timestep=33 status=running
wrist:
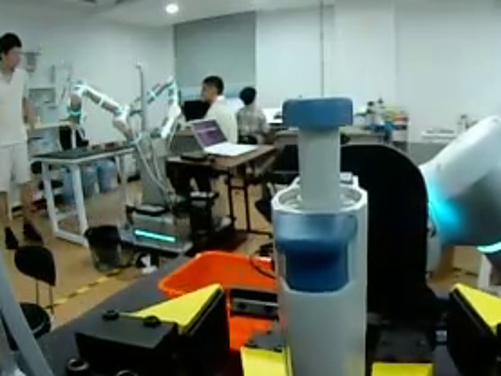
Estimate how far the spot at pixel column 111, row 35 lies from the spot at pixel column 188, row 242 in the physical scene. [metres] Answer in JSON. {"value_m": 4.05}
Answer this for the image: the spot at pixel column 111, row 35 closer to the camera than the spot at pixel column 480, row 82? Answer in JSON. {"value": false}
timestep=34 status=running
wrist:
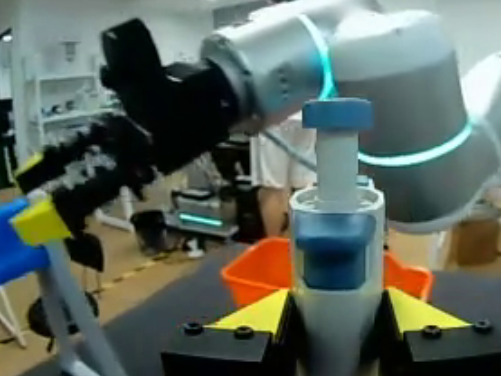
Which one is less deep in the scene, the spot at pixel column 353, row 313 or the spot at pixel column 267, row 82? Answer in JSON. {"value": "spot at pixel column 353, row 313"}
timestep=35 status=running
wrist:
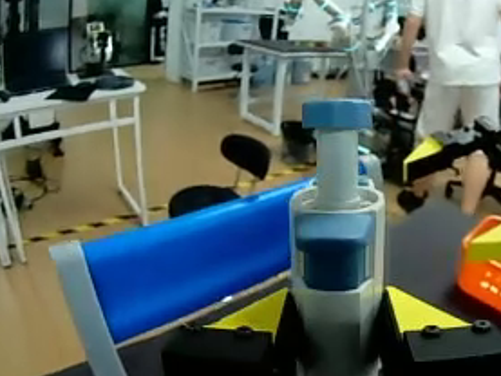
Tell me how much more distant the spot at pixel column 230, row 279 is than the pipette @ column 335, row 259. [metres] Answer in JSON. {"value_m": 0.19}
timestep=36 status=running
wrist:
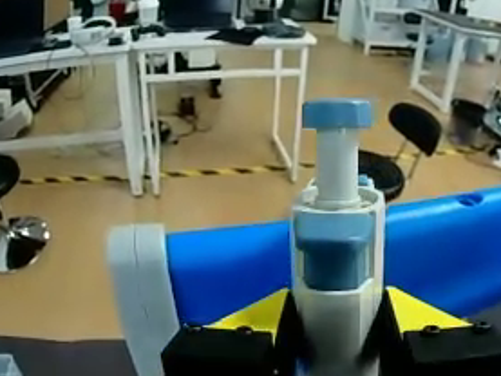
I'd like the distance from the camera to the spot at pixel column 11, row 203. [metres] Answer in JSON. {"value_m": 1.79}
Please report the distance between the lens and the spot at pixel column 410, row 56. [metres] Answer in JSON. {"value_m": 4.13}
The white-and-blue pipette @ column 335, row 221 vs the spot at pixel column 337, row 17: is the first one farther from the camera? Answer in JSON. {"value": false}
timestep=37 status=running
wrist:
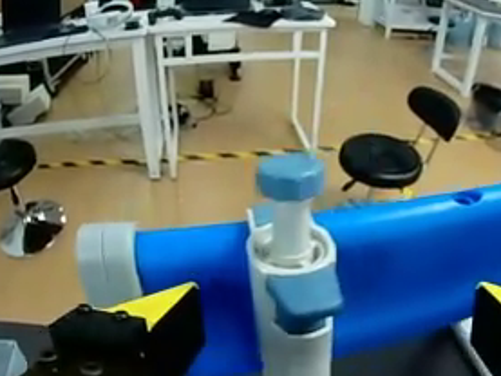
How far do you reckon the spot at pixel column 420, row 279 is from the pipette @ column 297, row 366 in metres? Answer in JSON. {"value_m": 0.07}
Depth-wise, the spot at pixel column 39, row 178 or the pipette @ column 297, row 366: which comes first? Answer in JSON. {"value": "pipette @ column 297, row 366"}
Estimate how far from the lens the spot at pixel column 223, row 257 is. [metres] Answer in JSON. {"value_m": 0.13}
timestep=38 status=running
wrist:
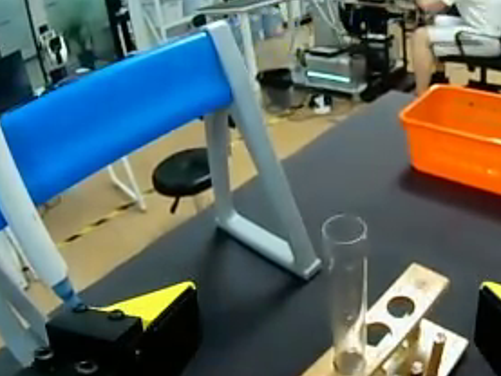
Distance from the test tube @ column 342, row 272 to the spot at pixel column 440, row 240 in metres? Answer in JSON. {"value_m": 0.29}
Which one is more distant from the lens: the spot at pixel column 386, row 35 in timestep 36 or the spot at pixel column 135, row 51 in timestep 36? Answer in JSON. {"value": "spot at pixel column 386, row 35 in timestep 36"}
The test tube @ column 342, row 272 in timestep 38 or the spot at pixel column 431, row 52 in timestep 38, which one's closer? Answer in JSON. {"value": "test tube @ column 342, row 272 in timestep 38"}
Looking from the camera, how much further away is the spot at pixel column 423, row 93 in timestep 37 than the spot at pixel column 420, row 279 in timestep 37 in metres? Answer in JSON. {"value_m": 1.18}
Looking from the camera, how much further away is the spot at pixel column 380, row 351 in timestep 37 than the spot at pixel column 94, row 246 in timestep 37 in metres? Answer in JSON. {"value_m": 0.24}
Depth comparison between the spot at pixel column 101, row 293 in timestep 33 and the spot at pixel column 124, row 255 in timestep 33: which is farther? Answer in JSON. {"value": "spot at pixel column 124, row 255 in timestep 33"}
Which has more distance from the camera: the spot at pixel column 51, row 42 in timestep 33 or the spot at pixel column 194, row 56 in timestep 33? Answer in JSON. {"value": "spot at pixel column 194, row 56 in timestep 33"}
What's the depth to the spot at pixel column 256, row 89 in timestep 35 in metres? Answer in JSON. {"value_m": 4.50}
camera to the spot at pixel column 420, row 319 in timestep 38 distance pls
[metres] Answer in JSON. {"value_m": 0.25}
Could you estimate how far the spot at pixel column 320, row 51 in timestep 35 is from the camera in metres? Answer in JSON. {"value_m": 3.12}
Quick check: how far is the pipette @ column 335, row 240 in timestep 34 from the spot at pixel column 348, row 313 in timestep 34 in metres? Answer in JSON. {"value_m": 0.02}
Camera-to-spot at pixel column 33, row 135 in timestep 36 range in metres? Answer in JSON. {"value_m": 2.43}
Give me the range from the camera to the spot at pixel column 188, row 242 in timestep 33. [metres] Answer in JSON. {"value_m": 2.78}
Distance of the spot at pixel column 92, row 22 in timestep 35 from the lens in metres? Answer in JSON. {"value_m": 1.79}
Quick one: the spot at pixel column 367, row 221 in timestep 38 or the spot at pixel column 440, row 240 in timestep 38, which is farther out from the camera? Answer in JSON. {"value": "spot at pixel column 367, row 221 in timestep 38"}
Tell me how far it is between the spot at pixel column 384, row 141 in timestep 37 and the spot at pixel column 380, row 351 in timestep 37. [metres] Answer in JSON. {"value_m": 1.18}
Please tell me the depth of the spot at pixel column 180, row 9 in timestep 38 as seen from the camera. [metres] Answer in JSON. {"value_m": 4.31}
